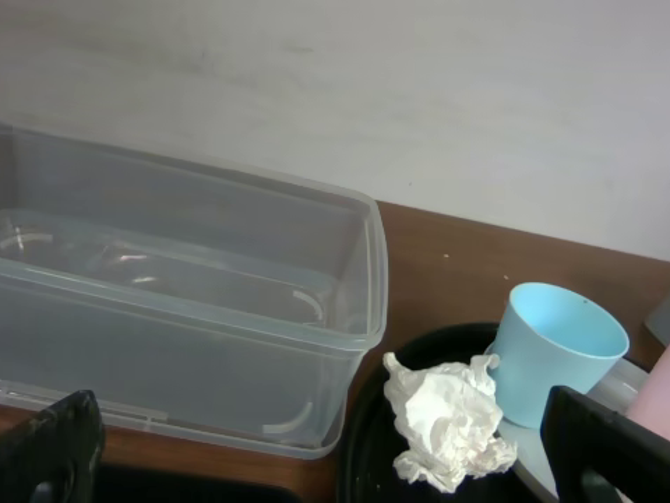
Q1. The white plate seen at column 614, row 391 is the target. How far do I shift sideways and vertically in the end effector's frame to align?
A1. Right by 245 millimetres and down by 201 millimetres

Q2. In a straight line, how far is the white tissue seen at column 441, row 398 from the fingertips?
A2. 203 millimetres

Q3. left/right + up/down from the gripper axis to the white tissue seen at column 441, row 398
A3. Right by 71 millimetres and down by 130 millimetres

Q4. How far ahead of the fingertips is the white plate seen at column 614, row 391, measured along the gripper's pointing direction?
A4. 220 millimetres

